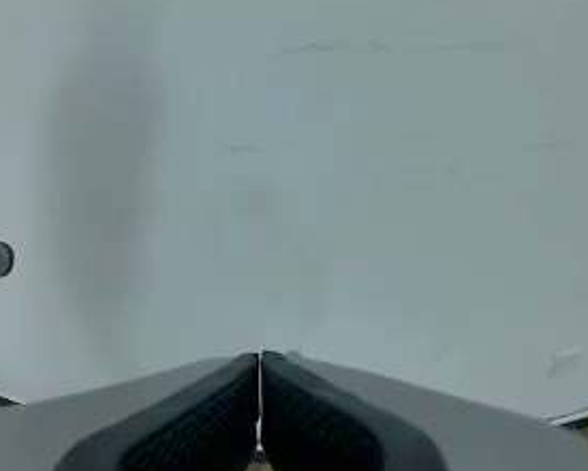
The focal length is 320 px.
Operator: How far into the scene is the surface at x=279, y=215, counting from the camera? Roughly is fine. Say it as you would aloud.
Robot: six hundred twenty-six millimetres
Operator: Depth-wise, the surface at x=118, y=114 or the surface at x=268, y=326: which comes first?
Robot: the surface at x=118, y=114
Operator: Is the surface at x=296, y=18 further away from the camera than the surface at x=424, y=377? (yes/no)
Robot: no
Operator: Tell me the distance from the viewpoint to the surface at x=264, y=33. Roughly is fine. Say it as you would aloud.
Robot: four hundred ninety-one millimetres
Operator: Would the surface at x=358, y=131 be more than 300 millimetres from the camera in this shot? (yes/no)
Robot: yes
